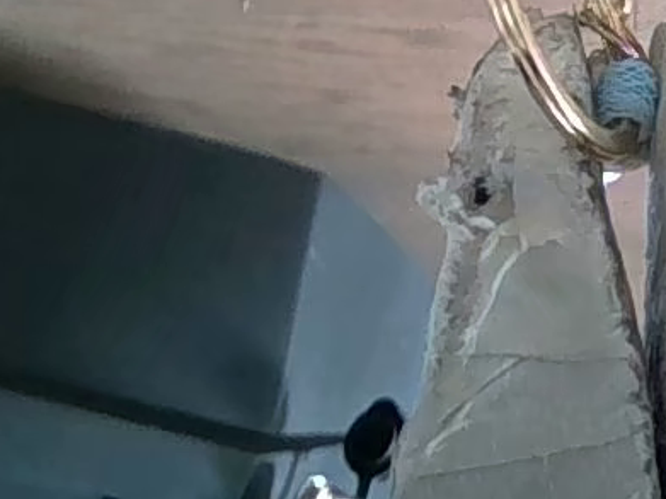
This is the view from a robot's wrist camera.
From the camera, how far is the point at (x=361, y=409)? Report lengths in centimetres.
43.3 cm.
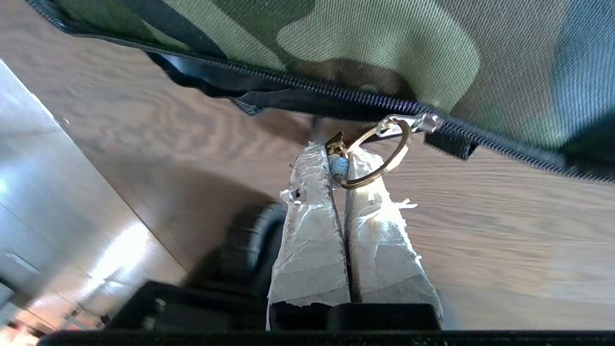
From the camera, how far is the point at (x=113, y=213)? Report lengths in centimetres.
73.8 cm.
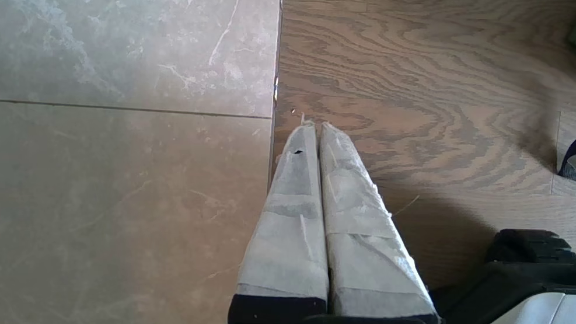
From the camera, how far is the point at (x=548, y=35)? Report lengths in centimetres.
56.3 cm.
